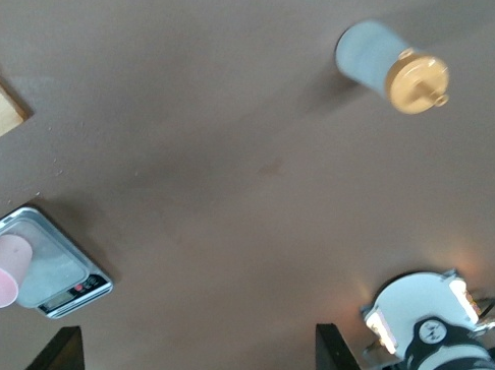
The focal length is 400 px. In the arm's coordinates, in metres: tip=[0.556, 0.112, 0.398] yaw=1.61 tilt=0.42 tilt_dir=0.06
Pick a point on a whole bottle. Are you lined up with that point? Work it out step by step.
Whole bottle: at (390, 70)
Going straight down, the gripper lands at: (210, 73)
Offset right in the picture ≈ 0.168 m
Offset up in the picture ≈ 0.041 m
Picture right, in the arm's axes = (cos(yaw), sin(yaw)) = (cos(1.61), sin(1.61)) = (-0.039, 0.999)
Picture up, in the arm's axes = (-sin(yaw), cos(yaw)) = (-0.999, -0.039)
Move = offset right × picture right + offset up × picture up = 0.168 × (-0.039, 0.999) + 0.041 × (-0.999, -0.039) = (-0.048, 0.166) m
New position = tip + move = (0.556, 0.112) + (-0.048, 0.166) = (0.508, 0.278) m
Distance to move = √((-0.048)² + 0.166²) = 0.173 m
Lined up (within 0.02 m)? 0.173 ≥ 0.02, so no
